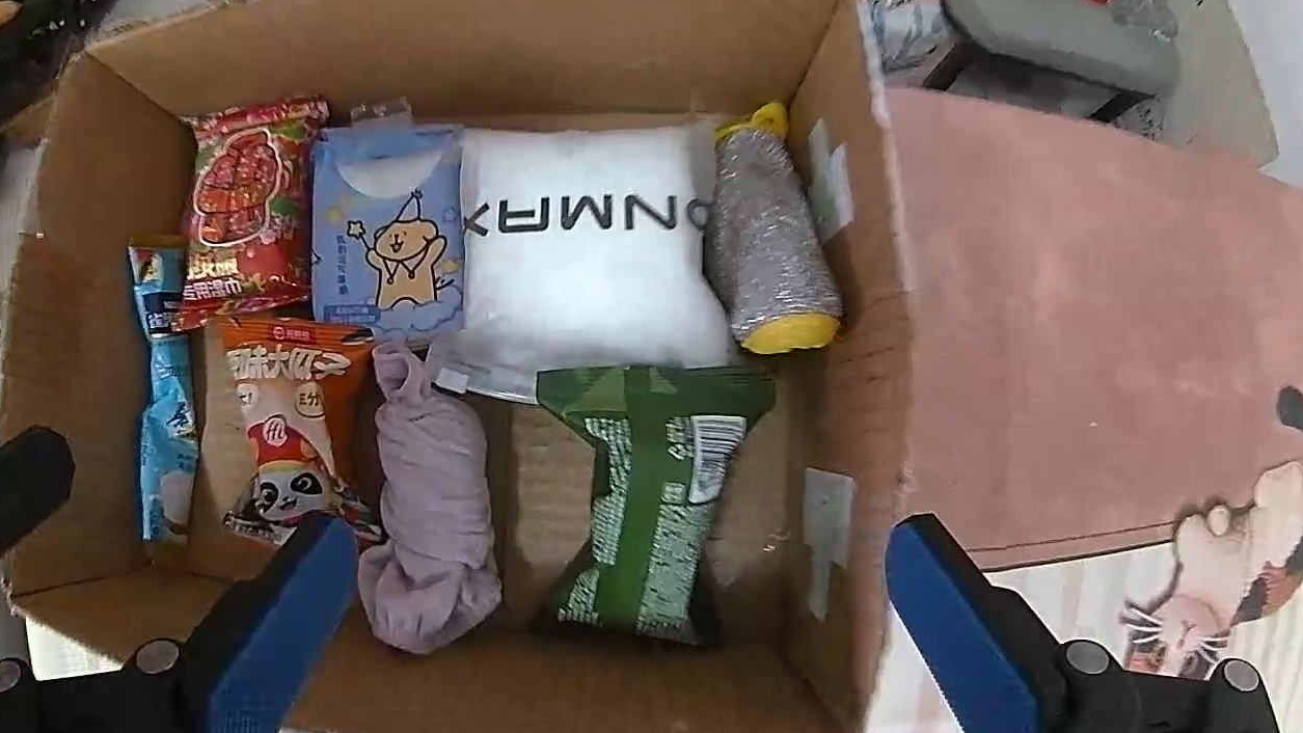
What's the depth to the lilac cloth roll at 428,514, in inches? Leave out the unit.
8.9
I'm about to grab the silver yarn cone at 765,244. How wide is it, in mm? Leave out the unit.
40
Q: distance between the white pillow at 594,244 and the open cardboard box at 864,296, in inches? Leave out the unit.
3.5
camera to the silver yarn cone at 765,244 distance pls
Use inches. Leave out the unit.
8.3
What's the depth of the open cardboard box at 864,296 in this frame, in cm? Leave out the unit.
18.9
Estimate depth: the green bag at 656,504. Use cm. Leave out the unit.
19.9
